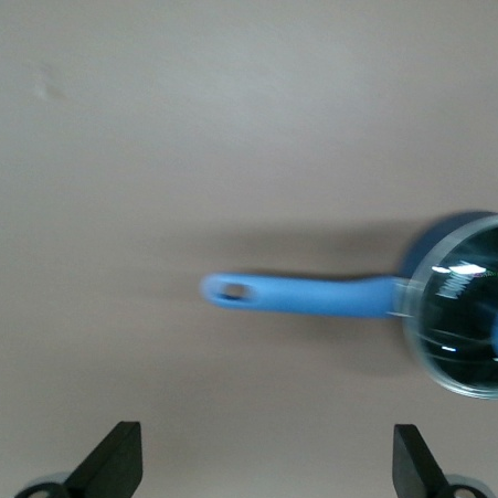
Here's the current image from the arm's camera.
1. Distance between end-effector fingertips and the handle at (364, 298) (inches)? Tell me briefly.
From the end effector fingertips to the handle at (364, 298) it is 8.6 inches.
